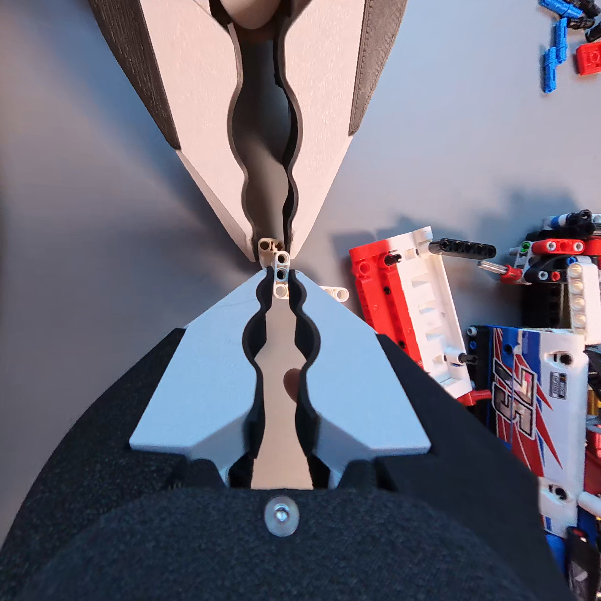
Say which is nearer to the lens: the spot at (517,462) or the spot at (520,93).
spot at (517,462)
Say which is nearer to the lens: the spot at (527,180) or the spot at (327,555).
spot at (327,555)
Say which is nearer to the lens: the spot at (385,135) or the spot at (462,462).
spot at (462,462)
